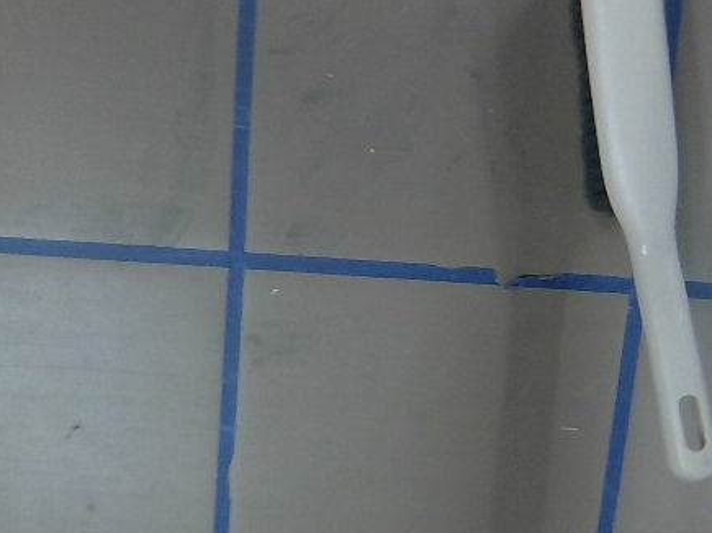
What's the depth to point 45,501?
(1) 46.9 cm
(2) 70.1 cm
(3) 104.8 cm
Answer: (1) 46.9 cm
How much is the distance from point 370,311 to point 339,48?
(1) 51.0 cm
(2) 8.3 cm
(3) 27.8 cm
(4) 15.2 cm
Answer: (4) 15.2 cm
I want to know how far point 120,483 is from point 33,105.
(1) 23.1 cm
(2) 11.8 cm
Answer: (1) 23.1 cm
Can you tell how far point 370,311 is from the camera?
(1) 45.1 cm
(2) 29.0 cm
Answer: (1) 45.1 cm
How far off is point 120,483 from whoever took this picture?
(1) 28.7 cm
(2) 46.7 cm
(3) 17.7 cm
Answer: (2) 46.7 cm
